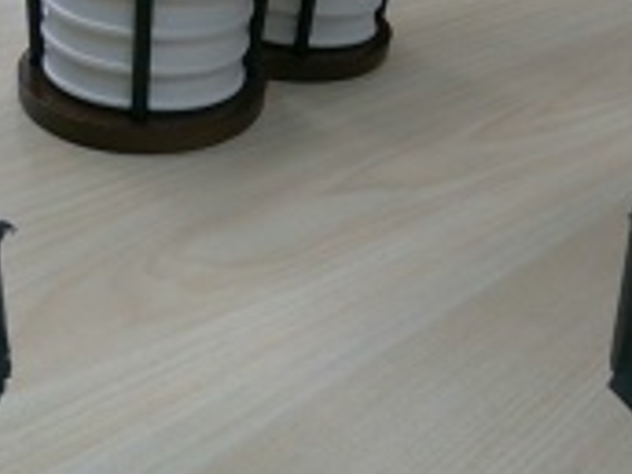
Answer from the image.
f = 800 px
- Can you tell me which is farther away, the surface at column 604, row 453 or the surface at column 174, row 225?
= surface at column 174, row 225
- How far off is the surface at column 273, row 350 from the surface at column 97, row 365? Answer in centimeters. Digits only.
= 4.9
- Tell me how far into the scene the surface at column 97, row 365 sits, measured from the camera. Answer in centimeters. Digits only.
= 21.3
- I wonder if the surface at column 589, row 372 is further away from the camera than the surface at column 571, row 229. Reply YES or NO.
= NO
